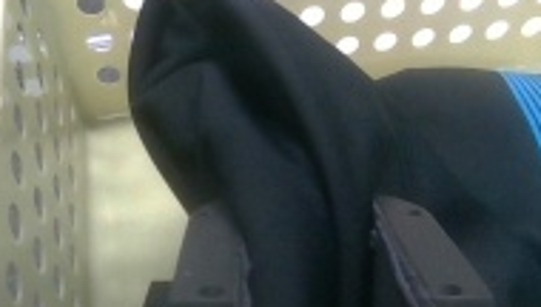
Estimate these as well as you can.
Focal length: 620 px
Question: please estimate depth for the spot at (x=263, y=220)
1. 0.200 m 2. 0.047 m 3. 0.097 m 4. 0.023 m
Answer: 3

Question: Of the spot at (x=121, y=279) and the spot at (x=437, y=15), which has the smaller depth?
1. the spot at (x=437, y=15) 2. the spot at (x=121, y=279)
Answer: 2

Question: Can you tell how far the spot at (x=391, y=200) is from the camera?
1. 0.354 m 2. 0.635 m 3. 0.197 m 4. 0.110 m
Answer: 4

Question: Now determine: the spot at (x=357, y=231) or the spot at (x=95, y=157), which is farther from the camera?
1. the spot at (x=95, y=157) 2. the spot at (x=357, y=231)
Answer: 1

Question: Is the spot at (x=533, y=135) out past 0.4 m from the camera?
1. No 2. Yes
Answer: 1

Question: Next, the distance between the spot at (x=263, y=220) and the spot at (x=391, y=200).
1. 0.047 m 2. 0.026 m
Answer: 2

